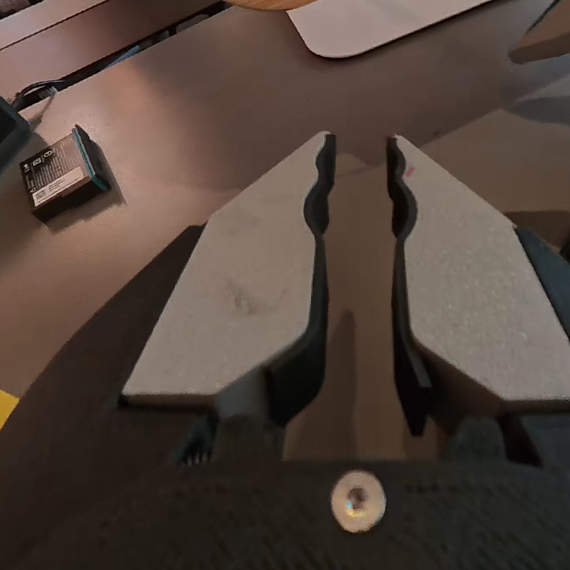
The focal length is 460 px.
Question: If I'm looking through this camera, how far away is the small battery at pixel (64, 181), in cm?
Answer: 27.3 cm

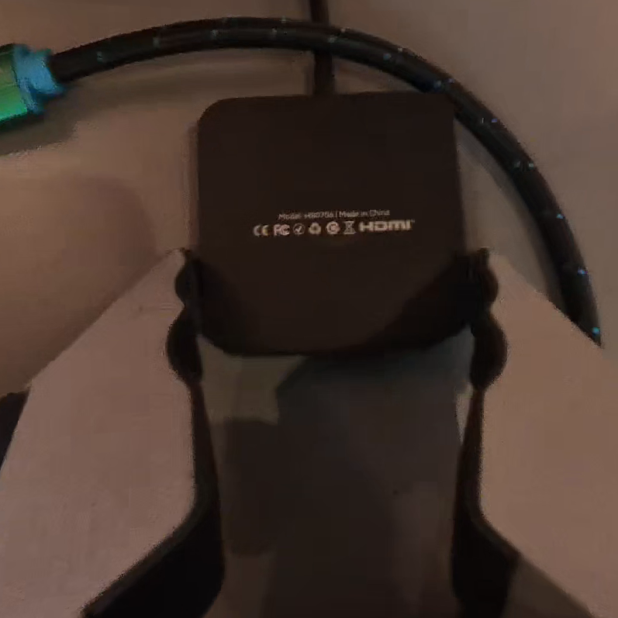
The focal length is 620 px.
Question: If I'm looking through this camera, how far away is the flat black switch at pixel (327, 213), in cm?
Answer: 14.3 cm

